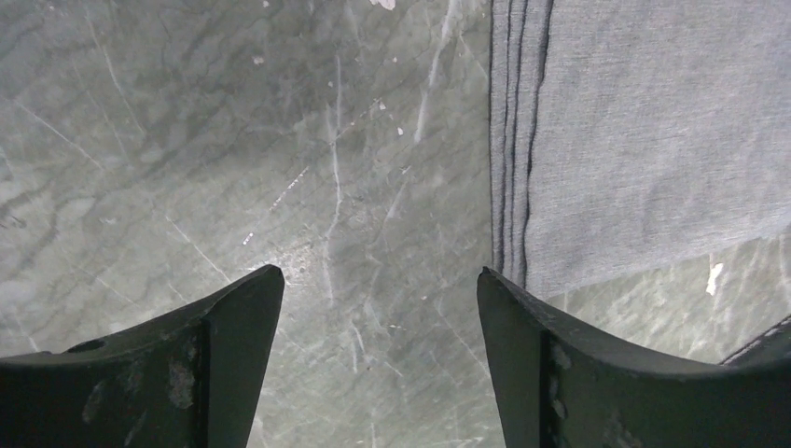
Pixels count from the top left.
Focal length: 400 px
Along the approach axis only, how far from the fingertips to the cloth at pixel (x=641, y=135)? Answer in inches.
5.0
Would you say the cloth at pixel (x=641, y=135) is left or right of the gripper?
right
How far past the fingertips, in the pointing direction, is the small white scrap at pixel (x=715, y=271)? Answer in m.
0.110
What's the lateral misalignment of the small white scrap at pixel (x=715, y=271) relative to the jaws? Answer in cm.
28.4 right
